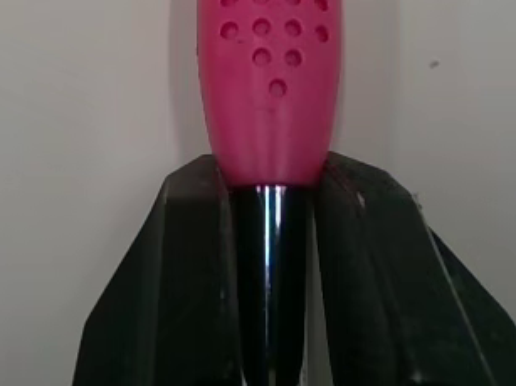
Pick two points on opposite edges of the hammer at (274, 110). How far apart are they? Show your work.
True span ≈ 1.8 cm
Opposite edges: (205, 110), (333, 110)
Apparent span = 333 - 205 = 128 px
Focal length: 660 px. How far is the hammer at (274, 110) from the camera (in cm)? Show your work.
Depth = focal length × true span / apparent span = 660 × 1.8 / 128 = 9.3 cm
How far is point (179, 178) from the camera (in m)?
0.083
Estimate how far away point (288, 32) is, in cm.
9.0
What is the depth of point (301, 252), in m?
0.086
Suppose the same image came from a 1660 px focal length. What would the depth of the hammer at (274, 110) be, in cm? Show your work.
Depth = focal length × true span / apparent span = 1660 × 1.8 / 128 = 23.3 cm
